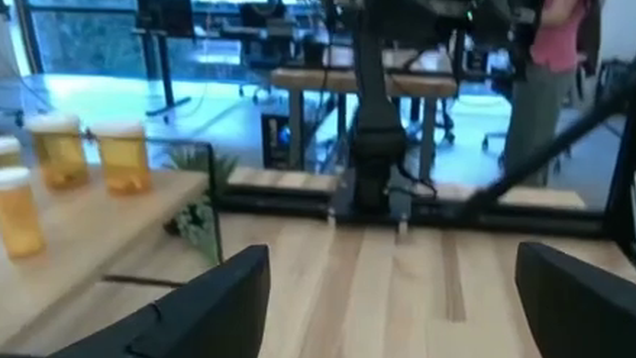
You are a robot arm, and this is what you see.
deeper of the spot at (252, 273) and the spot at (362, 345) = The spot at (362, 345).
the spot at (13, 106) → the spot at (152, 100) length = 107 cm.
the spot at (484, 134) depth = 365 cm.
